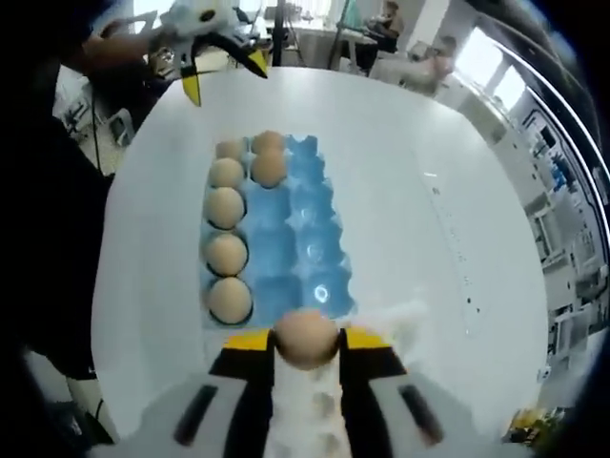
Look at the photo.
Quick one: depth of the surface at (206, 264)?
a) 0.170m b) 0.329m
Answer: a) 0.170m
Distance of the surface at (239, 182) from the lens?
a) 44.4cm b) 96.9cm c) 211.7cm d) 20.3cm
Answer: d) 20.3cm
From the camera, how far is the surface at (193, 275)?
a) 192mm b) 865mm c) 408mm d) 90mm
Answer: a) 192mm
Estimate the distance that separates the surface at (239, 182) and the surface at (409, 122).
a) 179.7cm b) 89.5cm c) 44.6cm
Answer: c) 44.6cm
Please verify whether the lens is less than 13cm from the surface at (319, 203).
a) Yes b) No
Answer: b) No
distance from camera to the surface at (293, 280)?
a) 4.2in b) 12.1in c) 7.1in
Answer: c) 7.1in
